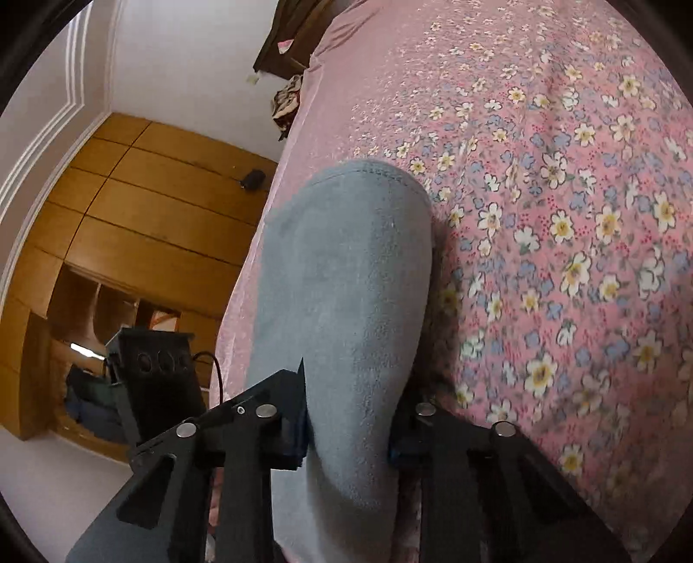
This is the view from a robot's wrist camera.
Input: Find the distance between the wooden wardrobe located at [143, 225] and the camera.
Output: 179 centimetres
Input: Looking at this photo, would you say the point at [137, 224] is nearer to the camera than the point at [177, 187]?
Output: Yes
